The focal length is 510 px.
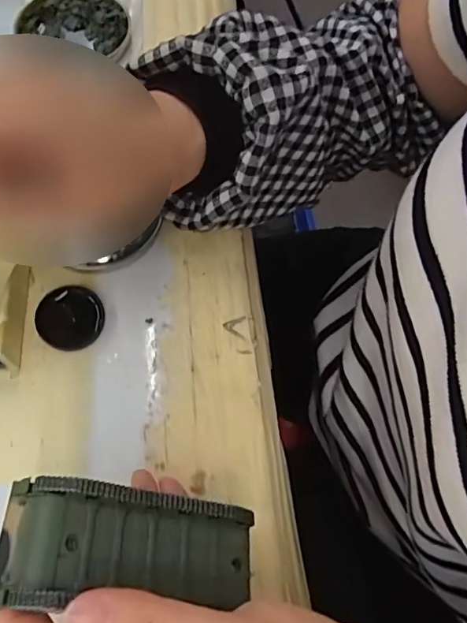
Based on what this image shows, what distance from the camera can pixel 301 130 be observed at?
25.9 centimetres

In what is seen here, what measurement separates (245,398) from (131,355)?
63 mm

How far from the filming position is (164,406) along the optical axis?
257 millimetres

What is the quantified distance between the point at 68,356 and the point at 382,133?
22.5cm

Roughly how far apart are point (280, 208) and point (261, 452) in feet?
0.46

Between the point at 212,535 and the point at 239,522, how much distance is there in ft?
0.04

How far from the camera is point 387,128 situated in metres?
0.32

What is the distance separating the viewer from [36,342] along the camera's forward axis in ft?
0.86

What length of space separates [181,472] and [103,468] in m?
0.04

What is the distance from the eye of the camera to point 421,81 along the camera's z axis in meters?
0.32

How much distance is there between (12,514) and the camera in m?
0.18

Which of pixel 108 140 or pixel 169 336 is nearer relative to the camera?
pixel 108 140

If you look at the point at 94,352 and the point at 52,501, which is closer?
the point at 52,501

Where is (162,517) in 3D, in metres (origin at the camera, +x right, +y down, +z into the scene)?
(-0.029, 0.081, 0.200)

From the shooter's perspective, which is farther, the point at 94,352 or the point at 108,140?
the point at 94,352

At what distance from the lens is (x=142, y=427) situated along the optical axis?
25.3cm

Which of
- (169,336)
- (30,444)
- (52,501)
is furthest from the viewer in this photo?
(169,336)

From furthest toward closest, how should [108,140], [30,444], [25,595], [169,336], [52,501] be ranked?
1. [169,336]
2. [30,444]
3. [108,140]
4. [52,501]
5. [25,595]

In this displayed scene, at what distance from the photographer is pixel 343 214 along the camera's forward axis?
55.3 centimetres

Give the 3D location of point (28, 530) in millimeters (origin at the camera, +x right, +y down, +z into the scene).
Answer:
(-75, 80, 179)

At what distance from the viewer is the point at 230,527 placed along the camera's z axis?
0.21m

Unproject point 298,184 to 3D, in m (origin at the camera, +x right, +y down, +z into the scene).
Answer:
(0.035, -0.072, 0.296)

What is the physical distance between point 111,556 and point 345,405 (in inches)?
7.81
